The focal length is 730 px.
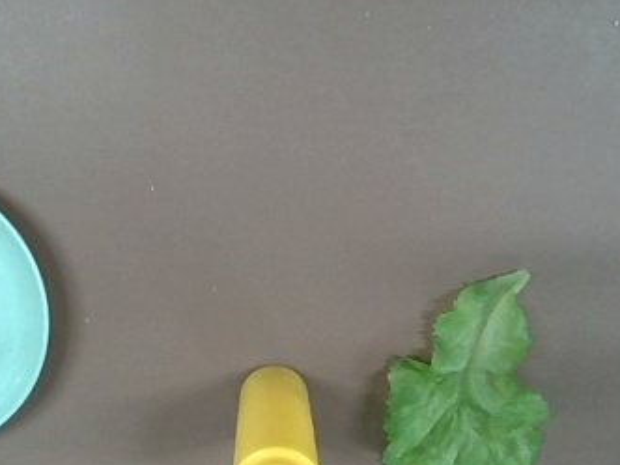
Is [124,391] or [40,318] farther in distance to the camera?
[124,391]

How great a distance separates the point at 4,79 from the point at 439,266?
12.34 inches

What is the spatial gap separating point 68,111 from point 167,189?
0.269 feet

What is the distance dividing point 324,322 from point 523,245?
0.472 feet

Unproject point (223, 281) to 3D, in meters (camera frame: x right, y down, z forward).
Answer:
(-0.060, 0.033, 0.489)

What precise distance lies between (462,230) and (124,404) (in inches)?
10.35

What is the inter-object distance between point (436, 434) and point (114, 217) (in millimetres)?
266

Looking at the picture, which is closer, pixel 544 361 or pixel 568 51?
pixel 568 51

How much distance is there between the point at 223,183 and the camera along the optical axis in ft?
1.57

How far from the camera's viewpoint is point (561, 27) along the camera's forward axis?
0.47m

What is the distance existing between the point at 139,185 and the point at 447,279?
0.22m

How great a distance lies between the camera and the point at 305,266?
491 mm

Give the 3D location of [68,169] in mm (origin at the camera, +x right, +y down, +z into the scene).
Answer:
(-161, -42, 470)

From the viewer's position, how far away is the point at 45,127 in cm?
46.5

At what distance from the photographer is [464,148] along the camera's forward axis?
1.588 ft

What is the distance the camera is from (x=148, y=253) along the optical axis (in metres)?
0.48

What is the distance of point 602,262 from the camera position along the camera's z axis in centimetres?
50.3

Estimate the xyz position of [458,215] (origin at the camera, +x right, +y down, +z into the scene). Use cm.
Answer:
(9.8, -1.1, 49.2)

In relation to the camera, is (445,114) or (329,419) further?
(329,419)

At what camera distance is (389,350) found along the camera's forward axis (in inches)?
19.89

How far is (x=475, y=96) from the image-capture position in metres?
0.48
